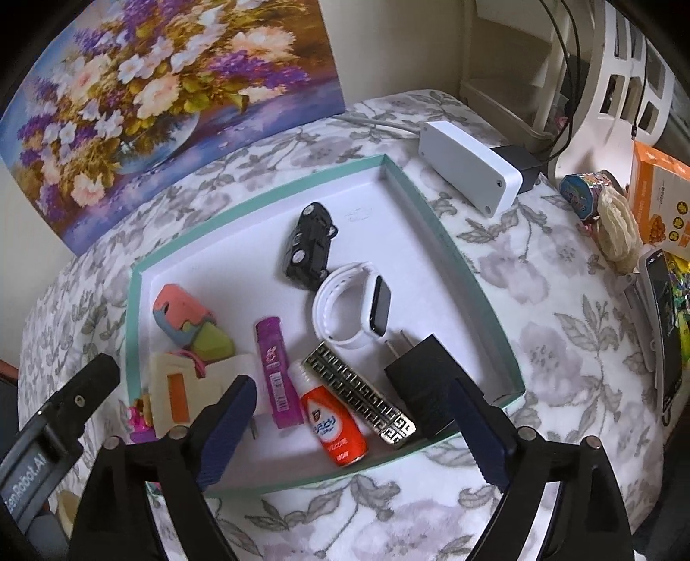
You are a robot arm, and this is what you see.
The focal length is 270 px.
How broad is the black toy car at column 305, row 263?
about 33 millimeters
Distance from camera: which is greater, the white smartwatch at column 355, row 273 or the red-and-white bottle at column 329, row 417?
the white smartwatch
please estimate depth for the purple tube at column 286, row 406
about 165 millimeters
